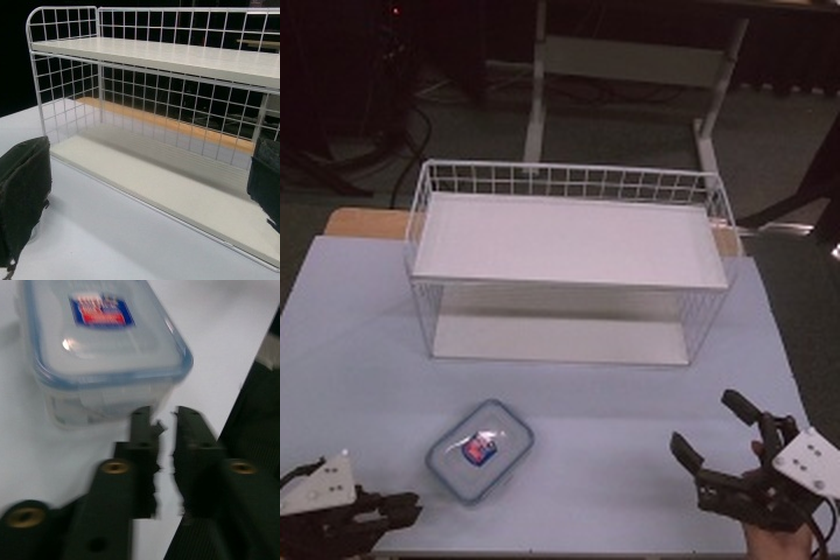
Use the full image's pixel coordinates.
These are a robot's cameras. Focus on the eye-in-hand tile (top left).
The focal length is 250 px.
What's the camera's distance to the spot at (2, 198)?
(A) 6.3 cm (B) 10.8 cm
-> A
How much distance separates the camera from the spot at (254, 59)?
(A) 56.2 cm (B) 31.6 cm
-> B
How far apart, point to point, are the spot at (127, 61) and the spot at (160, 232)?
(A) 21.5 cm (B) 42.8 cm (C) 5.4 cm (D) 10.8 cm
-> A
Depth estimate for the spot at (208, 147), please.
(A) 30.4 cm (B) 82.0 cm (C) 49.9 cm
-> C
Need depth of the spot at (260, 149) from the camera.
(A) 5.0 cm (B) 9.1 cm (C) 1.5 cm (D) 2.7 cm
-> B
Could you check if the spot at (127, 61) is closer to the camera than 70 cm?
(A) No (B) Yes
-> B
